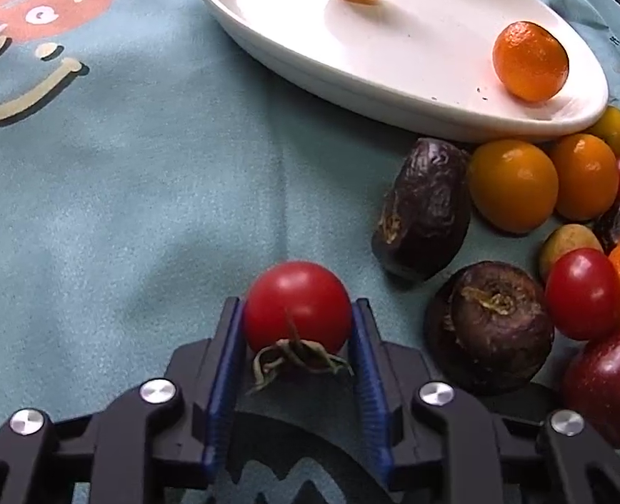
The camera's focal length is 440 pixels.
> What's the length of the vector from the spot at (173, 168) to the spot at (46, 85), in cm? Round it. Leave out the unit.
8
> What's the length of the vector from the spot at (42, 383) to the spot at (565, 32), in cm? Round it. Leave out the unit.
35
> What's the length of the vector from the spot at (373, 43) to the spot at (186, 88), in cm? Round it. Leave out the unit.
11
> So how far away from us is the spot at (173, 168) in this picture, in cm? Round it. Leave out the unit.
15
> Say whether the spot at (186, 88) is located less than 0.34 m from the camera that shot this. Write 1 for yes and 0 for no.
1
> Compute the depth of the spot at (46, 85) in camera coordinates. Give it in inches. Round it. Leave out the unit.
6
